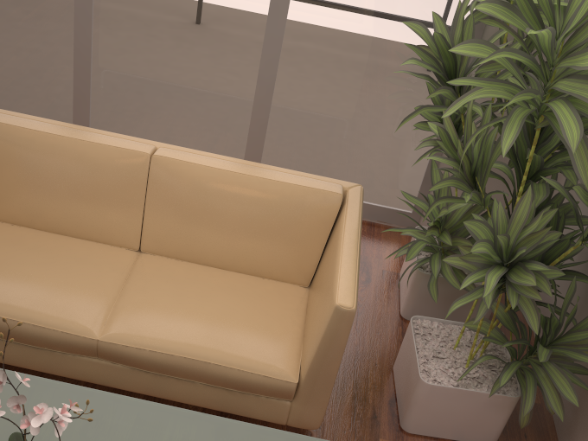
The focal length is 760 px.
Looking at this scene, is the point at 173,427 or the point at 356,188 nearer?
the point at 173,427

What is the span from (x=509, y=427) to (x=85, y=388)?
1.94m

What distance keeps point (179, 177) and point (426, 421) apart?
4.72 ft

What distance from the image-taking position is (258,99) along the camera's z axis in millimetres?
4221

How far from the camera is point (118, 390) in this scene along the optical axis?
311cm

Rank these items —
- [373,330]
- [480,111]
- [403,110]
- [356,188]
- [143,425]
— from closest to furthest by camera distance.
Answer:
[143,425] → [480,111] → [356,188] → [373,330] → [403,110]

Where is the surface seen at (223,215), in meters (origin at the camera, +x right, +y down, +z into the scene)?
(-0.29, -0.02, 3.15)

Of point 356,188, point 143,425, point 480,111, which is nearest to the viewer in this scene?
point 143,425

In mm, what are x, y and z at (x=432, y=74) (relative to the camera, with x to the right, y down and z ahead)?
(718, -753, 4060)

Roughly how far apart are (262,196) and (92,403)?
1149 millimetres

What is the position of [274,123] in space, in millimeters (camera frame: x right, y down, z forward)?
(-110, -541, 4297)

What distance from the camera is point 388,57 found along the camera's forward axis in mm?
4037

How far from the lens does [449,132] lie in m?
2.72

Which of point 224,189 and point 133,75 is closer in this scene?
point 224,189

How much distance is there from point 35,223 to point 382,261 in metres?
1.91

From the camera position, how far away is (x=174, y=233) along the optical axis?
3.21 meters

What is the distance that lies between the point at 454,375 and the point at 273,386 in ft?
2.68

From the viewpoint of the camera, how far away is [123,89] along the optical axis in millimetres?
4278

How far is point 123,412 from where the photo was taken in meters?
2.32

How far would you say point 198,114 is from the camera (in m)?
4.31

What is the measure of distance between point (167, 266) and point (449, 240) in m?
1.21

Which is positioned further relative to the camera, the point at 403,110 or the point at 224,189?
the point at 403,110

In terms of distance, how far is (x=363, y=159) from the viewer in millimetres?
4360
